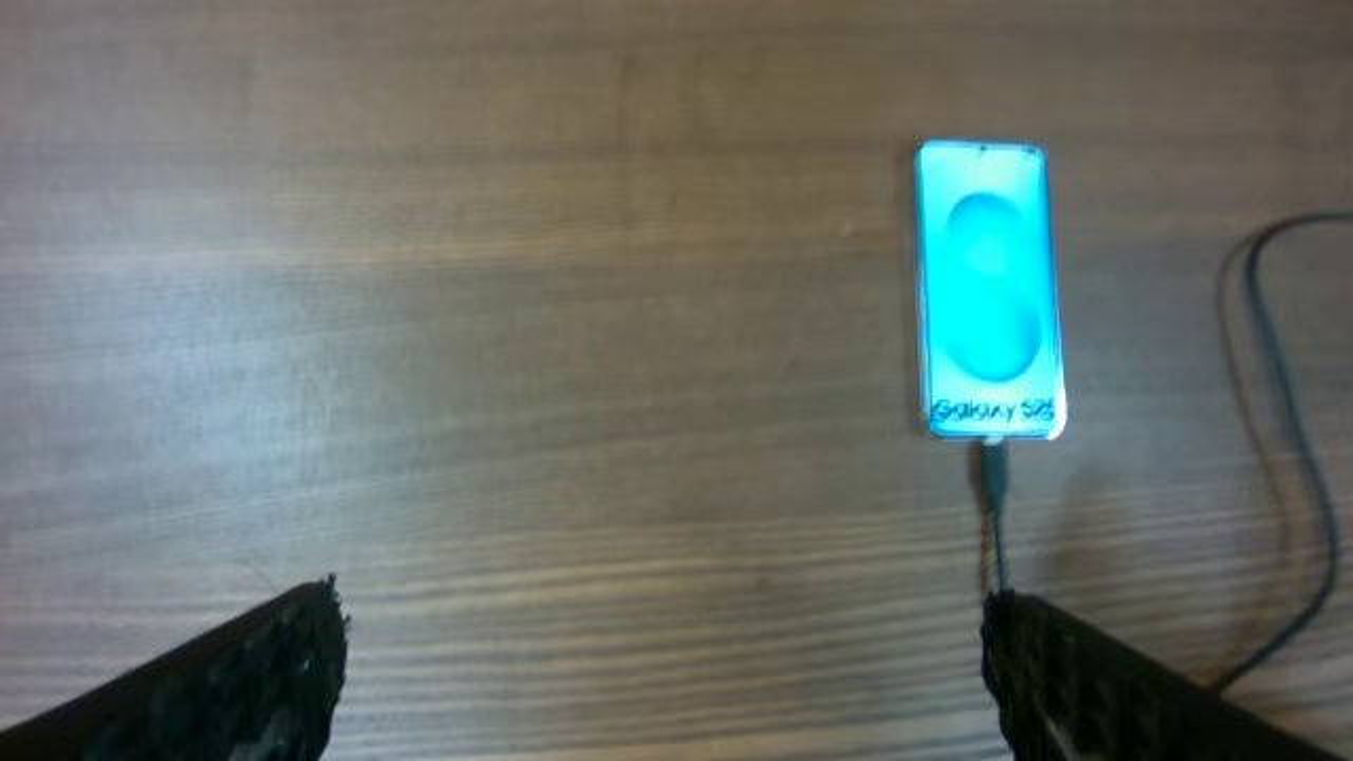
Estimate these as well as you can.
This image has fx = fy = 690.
**Measure the phone at x=994, y=390 for me, longest side. Round it.**
6 inches end to end.

**is the phone at x=994, y=390 thinner than 4.2 inches across**
Yes

**What's the distance to the phone at x=994, y=390 from the camera position? Round it.**
It's about 13 inches away.

